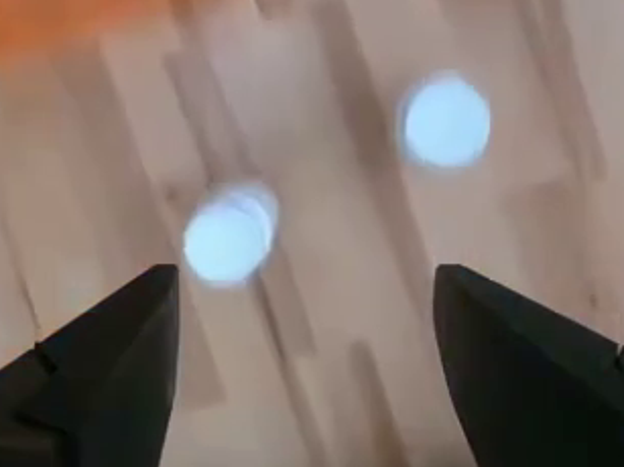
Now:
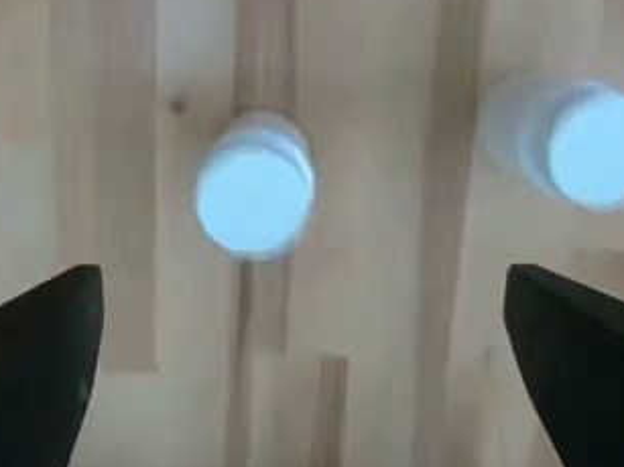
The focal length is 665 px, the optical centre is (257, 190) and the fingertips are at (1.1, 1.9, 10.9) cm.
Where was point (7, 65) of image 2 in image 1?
[47, 208]
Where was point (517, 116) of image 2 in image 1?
[411, 118]
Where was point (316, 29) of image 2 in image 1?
[245, 109]
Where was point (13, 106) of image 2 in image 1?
[60, 234]
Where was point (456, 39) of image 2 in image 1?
[348, 79]
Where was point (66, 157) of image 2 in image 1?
[107, 258]
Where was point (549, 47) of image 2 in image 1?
[420, 60]
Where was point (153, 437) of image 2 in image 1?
[243, 451]
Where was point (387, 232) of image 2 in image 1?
[355, 233]
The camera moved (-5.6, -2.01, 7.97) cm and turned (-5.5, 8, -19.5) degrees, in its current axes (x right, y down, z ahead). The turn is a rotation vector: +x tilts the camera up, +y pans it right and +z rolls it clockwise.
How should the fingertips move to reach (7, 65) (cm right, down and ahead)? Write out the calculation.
Same point in image 1: (47, 208)
Lens distortion: small
With the camera's turn undone = (47, 208) rotated by (5.5, -8, 19.5) degrees = (-43, 52)
Parallax in x = -43 − 7 = -50 px
Pixels from centre = -43 − 257 = -300 px
Depth = (focal length × move right − pixels from centre × move ahead) / parallax = (665 × (-5.6) − (-300) × 7.97) / (-50) = (-3724 − (-2391)) / (-50) = -1333 / (-50) = 26.7 cm
Right of the camera = (x − centre x) × depth / focal length = (7 − 257) × 26.7 / 665 = -10.0 cm
Down from the camera = (y − centre y) × depth / focal length = (65 − 190) × 26.7 / 665 = -5.0 cm
Offset = (right, down, depth) − fingertips = (-10.0, -5.0, 26.7) − (1.1, 1.9, 10.9) = (-11.1, -6.9, 15.8) cm
Would the fingertips close on that exact spot? no
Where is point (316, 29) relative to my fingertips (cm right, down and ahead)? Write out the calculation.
Same point in image 1: (245, 109)
Lens distortion: small
With the camera's turn undone = (245, 109) rotated by (5.5, -8, 19.5) degrees = (192, 28)
Parallax in x = 192 − 316 = -124 px
Pixels from centre = 192 − 257 = -65 px
Depth = (focal length × move right − pixels from centre × move ahead) / parallax = (665 × (-5.6) − (-65) × 7.97) / (-124) = (-3724 − (-518.05)) / (-124) = -3205.95 / (-124) = 25.9 cm
Right of the camera = (x − centre x) × depth / focal length = (316 − 257) × 25.9 / 665 = 2.3 cm
Down from the camera = (y − centre y) × depth / focal length = (29 − 190) × 25.9 / 665 = -6.3 cm
Offset = (right, down, depth) − fingertips = (2.3, -6.3, 25.9) − (1.1, 1.9, 10.9) = (1.2, -8.2, 15.0) cm
Would the fingertips close on that exact spot? no
